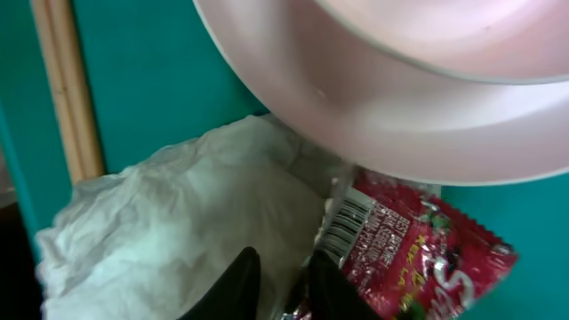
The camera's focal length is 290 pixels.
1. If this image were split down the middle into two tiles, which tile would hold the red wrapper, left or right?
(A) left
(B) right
(B)
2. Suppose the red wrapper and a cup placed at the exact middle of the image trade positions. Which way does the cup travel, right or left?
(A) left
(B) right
(B)
